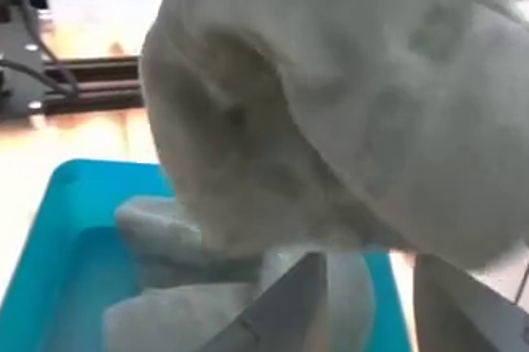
The TCP must translate sideways to align with the blue tray at <74, 276>, by 207 millimetres left.
The up/down move of the end effector in its own frame that lines it up with the blue tray at <74, 276> is 154 millimetres down.
Only counting the approach direction, the blue tray at <74, 276> is forward of the fingertip plane by 258 millimetres.
